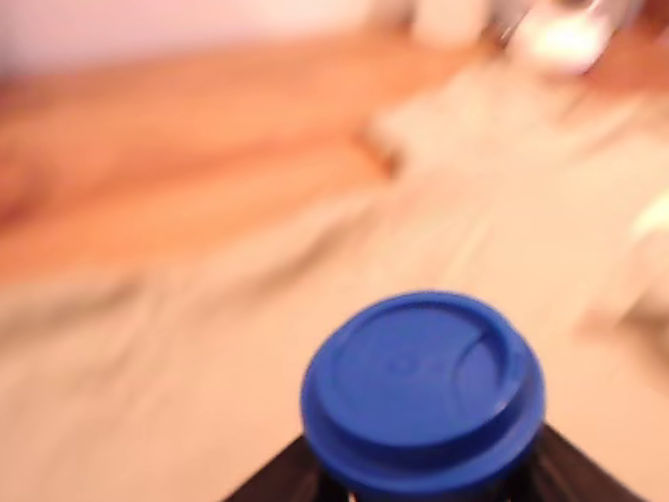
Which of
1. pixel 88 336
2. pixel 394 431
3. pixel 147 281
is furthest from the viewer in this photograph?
pixel 147 281

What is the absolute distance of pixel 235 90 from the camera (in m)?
0.577

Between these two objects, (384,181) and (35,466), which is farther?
(384,181)

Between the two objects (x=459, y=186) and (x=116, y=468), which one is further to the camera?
(x=459, y=186)

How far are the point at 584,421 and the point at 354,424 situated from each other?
0.222 m

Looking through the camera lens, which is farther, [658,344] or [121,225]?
[121,225]

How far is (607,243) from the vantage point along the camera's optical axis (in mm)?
400

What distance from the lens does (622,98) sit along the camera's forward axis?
0.602 m

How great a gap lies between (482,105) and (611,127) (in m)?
0.097

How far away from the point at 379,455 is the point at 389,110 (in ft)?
1.580

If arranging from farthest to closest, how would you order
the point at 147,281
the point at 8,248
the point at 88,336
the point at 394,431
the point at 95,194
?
1. the point at 95,194
2. the point at 8,248
3. the point at 147,281
4. the point at 88,336
5. the point at 394,431

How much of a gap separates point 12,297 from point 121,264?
6.1cm

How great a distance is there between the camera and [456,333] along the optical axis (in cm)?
10.7

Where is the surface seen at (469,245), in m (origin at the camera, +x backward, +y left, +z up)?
(-0.394, -0.073, 0.003)

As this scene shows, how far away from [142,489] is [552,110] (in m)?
0.408

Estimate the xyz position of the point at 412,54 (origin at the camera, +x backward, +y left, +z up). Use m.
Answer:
(-0.669, -0.071, 0.179)

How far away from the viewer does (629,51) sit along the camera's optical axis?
71.1 centimetres

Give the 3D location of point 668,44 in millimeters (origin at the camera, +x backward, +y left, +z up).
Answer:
(-733, -340, 211)

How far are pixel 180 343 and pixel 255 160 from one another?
0.612 ft

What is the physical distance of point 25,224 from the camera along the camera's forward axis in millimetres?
405

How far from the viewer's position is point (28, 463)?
0.268 m

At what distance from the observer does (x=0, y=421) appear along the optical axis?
28.4cm

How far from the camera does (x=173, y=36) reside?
2.105ft
